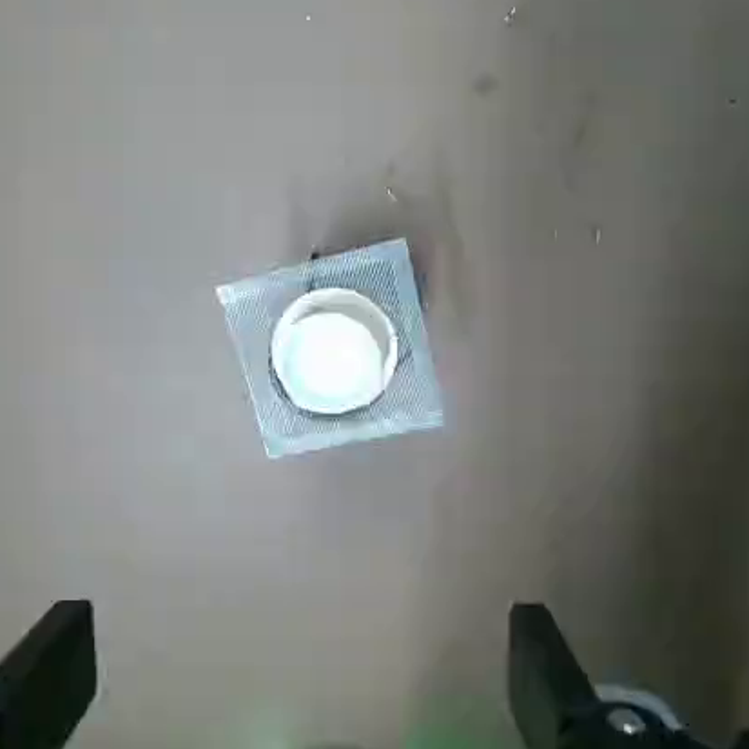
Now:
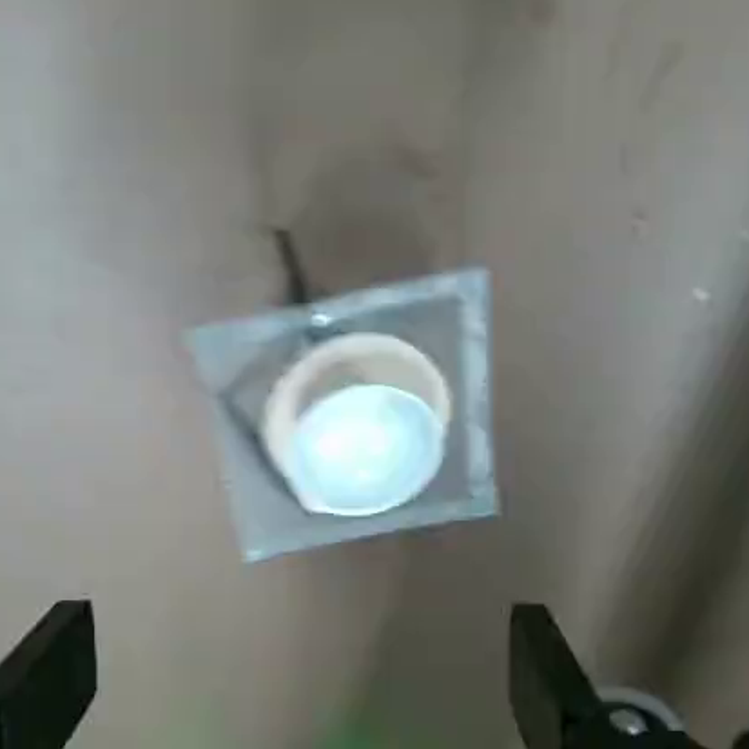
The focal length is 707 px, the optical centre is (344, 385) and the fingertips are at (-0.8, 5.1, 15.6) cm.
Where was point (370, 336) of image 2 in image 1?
[335, 290]
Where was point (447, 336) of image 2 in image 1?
[389, 291]
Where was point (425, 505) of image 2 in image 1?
[385, 412]
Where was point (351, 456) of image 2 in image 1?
[322, 369]
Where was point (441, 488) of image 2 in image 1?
[395, 400]
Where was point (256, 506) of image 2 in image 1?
[269, 412]
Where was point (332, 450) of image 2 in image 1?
[307, 362]
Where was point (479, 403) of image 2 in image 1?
[419, 341]
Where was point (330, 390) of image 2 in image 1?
[306, 323]
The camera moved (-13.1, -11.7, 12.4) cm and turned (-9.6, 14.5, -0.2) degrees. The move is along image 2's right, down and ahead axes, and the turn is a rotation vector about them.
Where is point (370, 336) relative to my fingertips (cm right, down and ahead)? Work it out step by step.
In image 1: (335, 290)
Lens distortion: small
With the camera's turn undone = (335, 290) rotated by (9.6, -14.5, 0.2) degrees = (148, 158)
Disparity in x = 148 - 370 = -222 px
Pixels from centre = 148 - 344 = -196 px
Depth = (focal length * move right - pixels from centre * move ahead) / disparity = (707 * (-13.1) - (-196) * 12.4) / (-222) = (-9261.7 - (-2430.4)) / (-222) = -6831.3 / (-222) = 30.8 cm
Right of the camera = (x - centre x) * depth / focal length = (370 - 344) * 30.8 / 707 = 1.1 cm
Down from the camera = (y - centre y) * depth / focal length = (336 - 385) * 30.8 / 707 = -2.1 cm
From the fingertips = (right, down, depth) - fingertips = (1.1, -2.1, 30.8) - (-0.8, 5.1, 15.6) = (1.9, -7.2, 15.2) cm
Between the fingers? no
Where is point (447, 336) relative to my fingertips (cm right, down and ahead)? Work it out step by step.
In image 1: (389, 291)
Lens distortion: small
With the camera's turn undone = (389, 291) rotated by (9.6, -14.5, 0.2) degrees = (207, 163)
Disparity in x = 207 - 447 = -240 px
Pixels from centre = 207 - 344 = -137 px
Depth = (focal length * move right - pixels from centre * move ahead) / disparity = (707 * (-13.1) - (-137) * 12.4) / (-240) = (-9261.7 - (-1698.8)) / (-240) = -7562.9 / (-240) = 31.5 cm
Right of the camera = (x - centre x) * depth / focal length = (447 - 344) * 31.5 / 707 = 4.6 cm
Down from the camera = (y - centre y) * depth / focal length = (336 - 385) * 31.5 / 707 = -2.2 cm
From the fingertips = (right, down, depth) - fingertips = (4.6, -2.2, 31.5) - (-0.8, 5.1, 15.6) = (5.4, -7.3, 15.9) cm
Between the fingers? no
